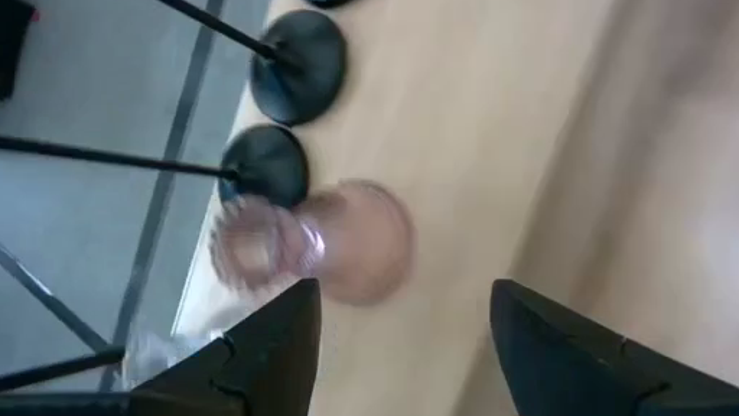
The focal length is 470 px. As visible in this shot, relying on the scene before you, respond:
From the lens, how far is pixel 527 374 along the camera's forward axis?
8.7 centimetres

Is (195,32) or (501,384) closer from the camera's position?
(501,384)

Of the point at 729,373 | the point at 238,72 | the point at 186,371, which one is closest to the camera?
the point at 186,371

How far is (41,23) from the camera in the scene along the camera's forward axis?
2.067 meters

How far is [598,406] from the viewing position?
0.214 feet

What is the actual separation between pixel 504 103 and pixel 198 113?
1.509 metres

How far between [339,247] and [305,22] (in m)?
0.133

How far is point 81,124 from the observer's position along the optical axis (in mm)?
1883

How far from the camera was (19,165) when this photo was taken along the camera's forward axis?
2.100 meters

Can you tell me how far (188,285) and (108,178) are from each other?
5.625 ft

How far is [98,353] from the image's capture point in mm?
1681

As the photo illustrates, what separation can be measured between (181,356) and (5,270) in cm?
250.2

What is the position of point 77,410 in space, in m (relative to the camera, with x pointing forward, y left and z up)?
(0.035, 0.022, -0.015)

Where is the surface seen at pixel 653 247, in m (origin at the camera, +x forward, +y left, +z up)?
(0.235, -0.143, -0.020)

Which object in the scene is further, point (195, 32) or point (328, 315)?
point (195, 32)

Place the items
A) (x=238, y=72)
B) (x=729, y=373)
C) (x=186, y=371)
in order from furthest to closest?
(x=238, y=72) → (x=729, y=373) → (x=186, y=371)

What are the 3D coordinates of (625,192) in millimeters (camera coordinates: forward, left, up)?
(241, -132, 8)

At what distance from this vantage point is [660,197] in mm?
234

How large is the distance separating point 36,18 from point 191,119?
3.815 feet

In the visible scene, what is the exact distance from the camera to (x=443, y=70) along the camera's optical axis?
24.5 cm

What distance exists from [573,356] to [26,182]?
253.8 cm

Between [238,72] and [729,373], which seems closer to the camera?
[729,373]

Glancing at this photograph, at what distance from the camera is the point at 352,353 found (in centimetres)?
25.9
